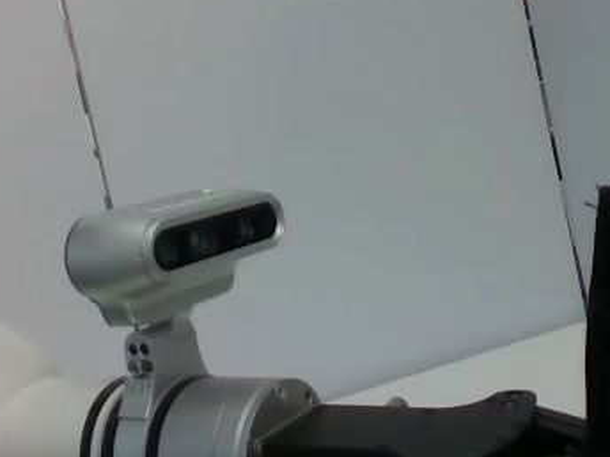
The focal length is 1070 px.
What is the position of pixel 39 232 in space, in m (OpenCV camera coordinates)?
(-0.207, 0.003, 0.876)

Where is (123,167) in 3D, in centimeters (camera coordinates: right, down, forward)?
(-14.6, -5.0, 88.4)

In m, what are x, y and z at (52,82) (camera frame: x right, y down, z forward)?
(-0.196, -0.115, 0.861)

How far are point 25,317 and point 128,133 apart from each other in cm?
16.6

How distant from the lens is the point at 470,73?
0.94m

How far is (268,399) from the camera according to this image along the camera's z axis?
47.6 cm

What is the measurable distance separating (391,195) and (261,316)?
15.3cm

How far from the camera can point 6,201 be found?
86.8 centimetres

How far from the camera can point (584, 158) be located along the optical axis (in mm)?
942

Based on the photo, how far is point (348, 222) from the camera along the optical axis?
93.8 cm

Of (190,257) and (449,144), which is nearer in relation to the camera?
(190,257)

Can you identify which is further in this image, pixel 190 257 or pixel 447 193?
pixel 447 193

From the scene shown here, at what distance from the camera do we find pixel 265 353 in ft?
3.07

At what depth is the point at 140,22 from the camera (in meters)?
0.87

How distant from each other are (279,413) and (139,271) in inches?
3.41

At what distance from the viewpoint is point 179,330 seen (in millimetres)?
509

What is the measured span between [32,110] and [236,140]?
0.16 meters

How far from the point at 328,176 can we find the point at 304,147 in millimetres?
33

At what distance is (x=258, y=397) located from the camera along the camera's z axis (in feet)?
1.56

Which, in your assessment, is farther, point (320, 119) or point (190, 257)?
point (320, 119)

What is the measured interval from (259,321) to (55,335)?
164 mm
